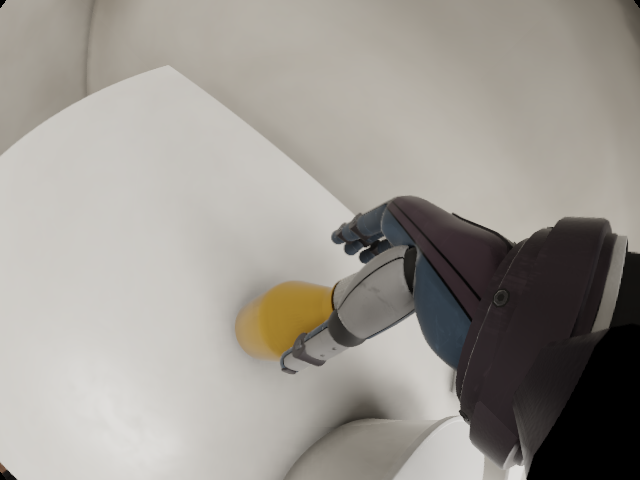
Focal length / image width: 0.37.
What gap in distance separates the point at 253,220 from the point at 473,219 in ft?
1.797

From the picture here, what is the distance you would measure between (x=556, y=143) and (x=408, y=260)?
593 mm

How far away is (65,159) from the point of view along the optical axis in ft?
0.512

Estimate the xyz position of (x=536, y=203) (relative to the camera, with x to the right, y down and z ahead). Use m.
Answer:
(0.549, -0.093, 0.422)

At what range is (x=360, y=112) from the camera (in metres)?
0.471

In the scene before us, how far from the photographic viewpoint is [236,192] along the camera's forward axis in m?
0.294

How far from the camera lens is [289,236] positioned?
12.40 inches

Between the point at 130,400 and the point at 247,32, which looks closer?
the point at 130,400

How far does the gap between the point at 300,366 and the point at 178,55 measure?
0.822 meters

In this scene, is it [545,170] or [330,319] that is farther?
[545,170]

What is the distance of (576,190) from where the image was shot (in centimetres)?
33.8

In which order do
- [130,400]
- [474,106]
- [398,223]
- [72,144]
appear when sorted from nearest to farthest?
[398,223] → [130,400] → [72,144] → [474,106]

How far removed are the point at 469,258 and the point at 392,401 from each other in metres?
0.345

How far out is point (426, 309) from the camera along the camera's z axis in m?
0.061

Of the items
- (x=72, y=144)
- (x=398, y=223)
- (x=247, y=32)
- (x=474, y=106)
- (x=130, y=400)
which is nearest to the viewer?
(x=398, y=223)

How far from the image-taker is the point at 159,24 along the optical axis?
392 millimetres

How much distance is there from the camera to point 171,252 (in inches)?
8.45

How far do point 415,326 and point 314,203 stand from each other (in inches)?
11.17

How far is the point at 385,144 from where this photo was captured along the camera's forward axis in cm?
50.3

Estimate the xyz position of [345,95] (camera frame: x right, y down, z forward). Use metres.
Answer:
(0.056, -0.317, 0.454)

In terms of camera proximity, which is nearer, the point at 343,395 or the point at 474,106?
the point at 343,395

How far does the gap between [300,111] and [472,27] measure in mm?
434

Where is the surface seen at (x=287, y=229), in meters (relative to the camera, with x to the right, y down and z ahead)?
(-0.044, -0.014, 0.318)
